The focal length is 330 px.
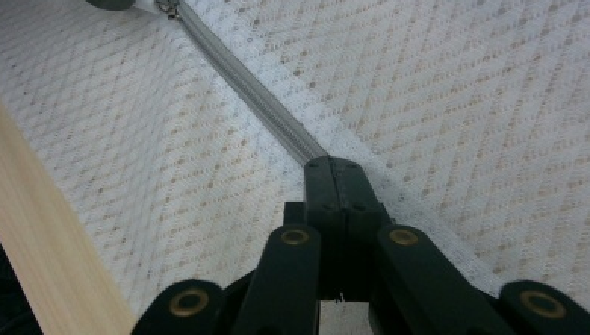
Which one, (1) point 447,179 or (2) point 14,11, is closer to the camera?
(1) point 447,179

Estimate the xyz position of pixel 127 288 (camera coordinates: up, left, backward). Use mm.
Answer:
(-48, 66, -131)

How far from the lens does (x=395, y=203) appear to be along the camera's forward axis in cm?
10.9

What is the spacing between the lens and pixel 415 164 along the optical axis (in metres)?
0.108

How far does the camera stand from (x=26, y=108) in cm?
16.3

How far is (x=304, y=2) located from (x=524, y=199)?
10.1cm

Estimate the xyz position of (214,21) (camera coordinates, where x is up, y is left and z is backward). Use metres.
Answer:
(0.060, 0.034, -0.137)

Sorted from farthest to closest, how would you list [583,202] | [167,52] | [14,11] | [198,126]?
[14,11], [167,52], [198,126], [583,202]

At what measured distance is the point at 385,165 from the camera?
0.112 m

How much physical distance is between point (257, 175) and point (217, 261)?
0.114ft

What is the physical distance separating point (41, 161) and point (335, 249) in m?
0.152

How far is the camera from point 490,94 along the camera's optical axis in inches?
4.02

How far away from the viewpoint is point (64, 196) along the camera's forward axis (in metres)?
0.151

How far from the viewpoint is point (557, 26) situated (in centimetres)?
9.8

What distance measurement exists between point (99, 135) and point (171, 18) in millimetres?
62

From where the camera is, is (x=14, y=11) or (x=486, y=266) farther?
(x=14, y=11)

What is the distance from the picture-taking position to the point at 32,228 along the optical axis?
0.510 feet

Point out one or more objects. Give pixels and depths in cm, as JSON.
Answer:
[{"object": "zipper tape", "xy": [298, 137], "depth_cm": 10.6}]
